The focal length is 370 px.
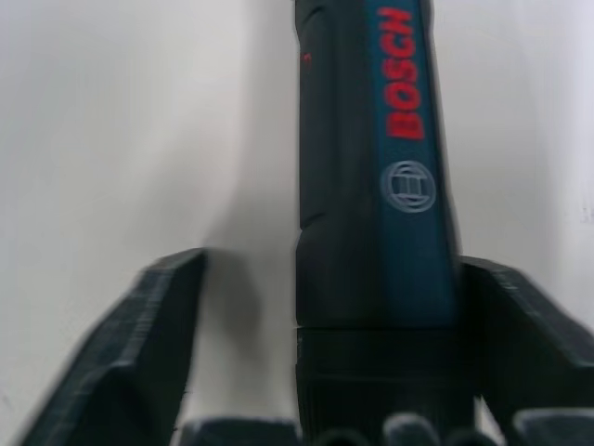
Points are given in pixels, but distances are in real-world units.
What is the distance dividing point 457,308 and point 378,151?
0.113 feet

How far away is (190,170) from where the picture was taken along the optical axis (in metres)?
0.099

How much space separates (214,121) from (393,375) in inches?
3.06

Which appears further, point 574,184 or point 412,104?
point 574,184

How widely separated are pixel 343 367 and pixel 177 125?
2.95 inches

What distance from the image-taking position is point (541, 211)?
0.101 meters

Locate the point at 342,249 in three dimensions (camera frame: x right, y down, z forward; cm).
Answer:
(0.8, 0.5, 7.4)

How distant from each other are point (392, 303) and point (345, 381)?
0.018 meters

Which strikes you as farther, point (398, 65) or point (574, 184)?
point (574, 184)

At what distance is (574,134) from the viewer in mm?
107

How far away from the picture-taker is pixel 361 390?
0.069m

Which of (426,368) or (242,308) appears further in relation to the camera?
(242,308)

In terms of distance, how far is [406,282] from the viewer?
2.75 inches

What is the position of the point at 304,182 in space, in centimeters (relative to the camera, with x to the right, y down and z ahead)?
(0.1, -0.9, 8.2)

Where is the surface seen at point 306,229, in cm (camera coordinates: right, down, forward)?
(0.1, 0.1, 8.1)

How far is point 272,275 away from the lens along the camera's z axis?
96 mm

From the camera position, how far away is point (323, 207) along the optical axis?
0.077m

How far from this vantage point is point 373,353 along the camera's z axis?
0.228 ft

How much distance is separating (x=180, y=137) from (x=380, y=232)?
6.2cm

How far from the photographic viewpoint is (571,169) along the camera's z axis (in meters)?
0.105

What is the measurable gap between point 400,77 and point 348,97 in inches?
0.45
